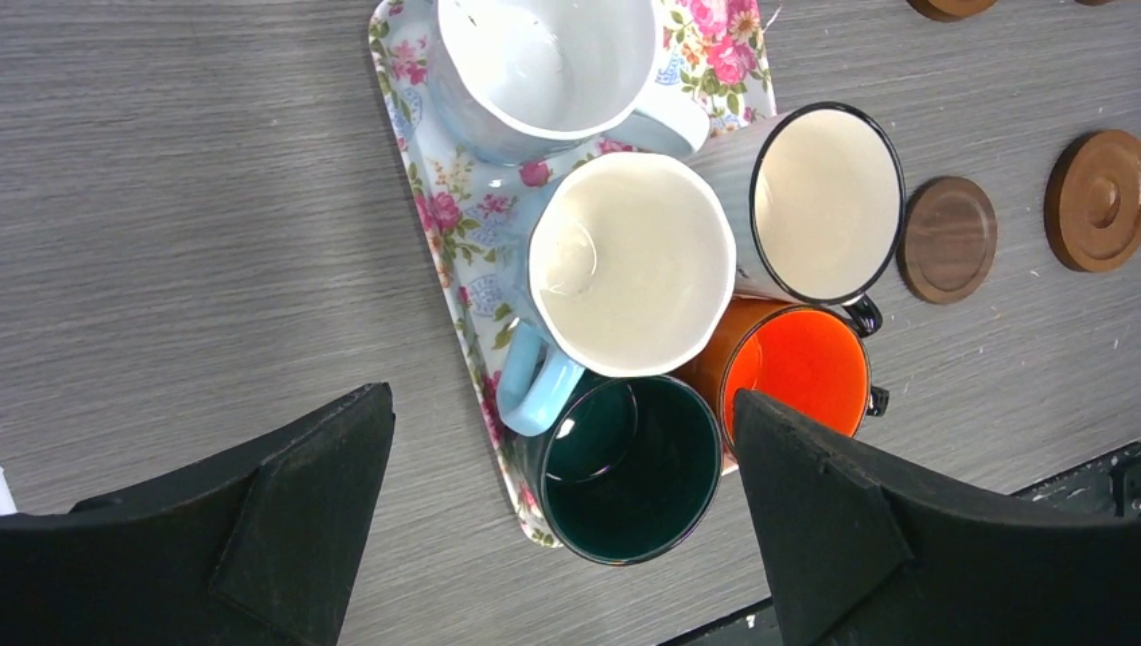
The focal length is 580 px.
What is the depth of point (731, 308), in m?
0.283
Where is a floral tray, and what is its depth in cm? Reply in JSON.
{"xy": [464, 189], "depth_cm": 30.1}
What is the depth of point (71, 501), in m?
0.265
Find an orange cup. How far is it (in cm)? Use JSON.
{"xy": [782, 350], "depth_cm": 31.7}
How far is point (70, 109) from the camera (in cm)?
24.7
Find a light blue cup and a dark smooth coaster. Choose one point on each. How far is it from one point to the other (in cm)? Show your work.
Light blue cup: at (615, 256), depth ≈ 28.8 cm
Dark smooth coaster: at (949, 245), depth ≈ 40.9 cm
Gap in the image plane ≈ 24.8 cm
Depth gap = 40.9 - 28.8 = 12.1 cm
Total distance = sqrt(gap in the image plane^2 + depth gap^2) = sqrt(24.8^2 + 12.1^2) = 27.6 cm
